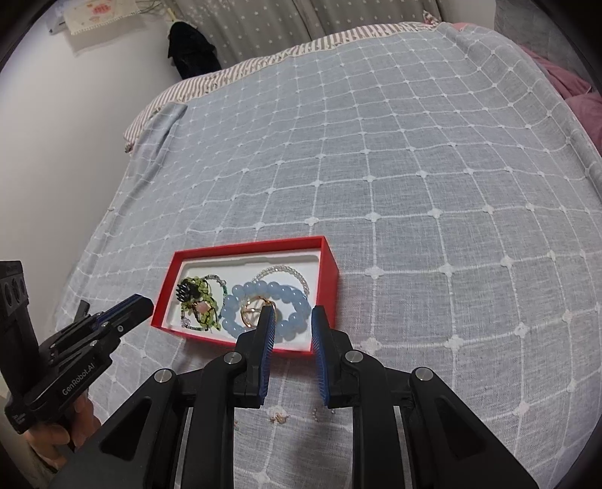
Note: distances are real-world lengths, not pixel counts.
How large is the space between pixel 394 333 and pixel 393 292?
0.124ft

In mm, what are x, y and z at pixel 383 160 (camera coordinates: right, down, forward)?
(129, -135, 296)

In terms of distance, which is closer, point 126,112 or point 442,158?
point 442,158

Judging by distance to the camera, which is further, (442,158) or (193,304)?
(442,158)

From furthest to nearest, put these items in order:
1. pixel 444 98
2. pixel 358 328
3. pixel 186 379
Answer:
pixel 444 98 → pixel 358 328 → pixel 186 379

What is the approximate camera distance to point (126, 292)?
1.145ft

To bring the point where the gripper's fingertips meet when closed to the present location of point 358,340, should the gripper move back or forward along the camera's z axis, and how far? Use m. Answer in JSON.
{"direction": "forward", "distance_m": 0.050}

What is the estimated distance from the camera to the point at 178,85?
771 mm

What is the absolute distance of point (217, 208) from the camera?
371mm

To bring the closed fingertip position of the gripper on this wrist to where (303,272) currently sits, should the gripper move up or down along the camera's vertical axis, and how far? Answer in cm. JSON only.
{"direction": "up", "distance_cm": 2.0}

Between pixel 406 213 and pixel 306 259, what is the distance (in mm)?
130

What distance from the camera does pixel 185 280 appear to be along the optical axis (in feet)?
0.731

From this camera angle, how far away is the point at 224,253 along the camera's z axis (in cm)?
22.7

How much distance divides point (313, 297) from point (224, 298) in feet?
0.284

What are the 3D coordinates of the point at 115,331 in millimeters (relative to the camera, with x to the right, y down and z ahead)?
(-137, 60, 130)

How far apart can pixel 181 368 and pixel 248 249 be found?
0.160 meters

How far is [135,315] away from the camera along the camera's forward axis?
15.3 cm

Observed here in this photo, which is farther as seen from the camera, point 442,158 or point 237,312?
point 442,158

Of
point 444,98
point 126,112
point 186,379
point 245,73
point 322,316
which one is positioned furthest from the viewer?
point 126,112

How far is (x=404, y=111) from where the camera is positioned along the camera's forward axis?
36.3 cm

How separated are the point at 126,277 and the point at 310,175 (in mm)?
404

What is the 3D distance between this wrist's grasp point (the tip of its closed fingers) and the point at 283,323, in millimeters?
45

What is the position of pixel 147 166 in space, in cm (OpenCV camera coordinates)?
(-55.4, -32.8, 69.8)

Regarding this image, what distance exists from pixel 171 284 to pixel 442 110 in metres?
0.546

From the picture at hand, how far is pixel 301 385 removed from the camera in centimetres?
17.4

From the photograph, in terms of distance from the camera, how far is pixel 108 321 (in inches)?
5.09

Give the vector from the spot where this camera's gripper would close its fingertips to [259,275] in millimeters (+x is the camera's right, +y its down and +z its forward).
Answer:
(-34, -16, 81)
